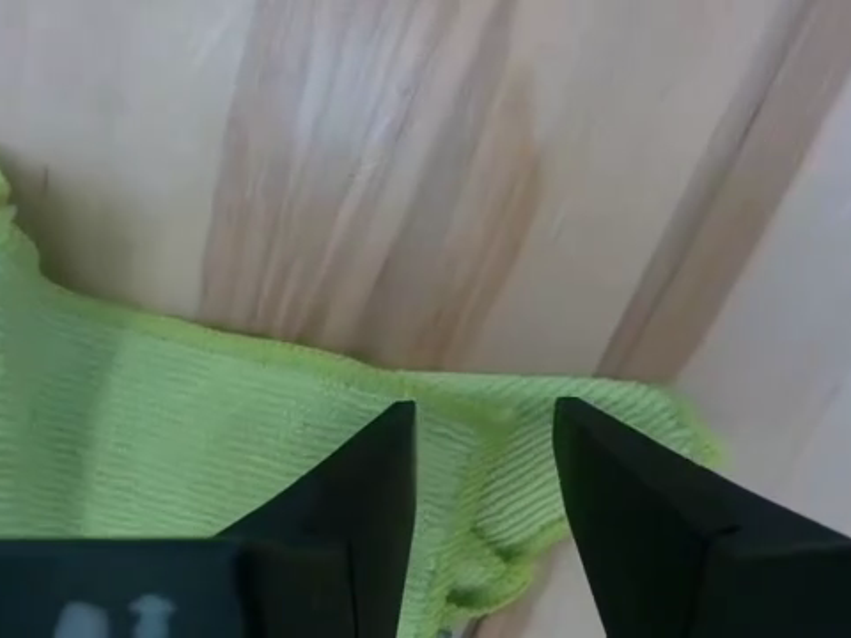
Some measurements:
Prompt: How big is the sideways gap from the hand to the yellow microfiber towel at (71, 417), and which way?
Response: left by 8.8 centimetres

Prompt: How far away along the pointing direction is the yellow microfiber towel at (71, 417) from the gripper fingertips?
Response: 1.3 centimetres

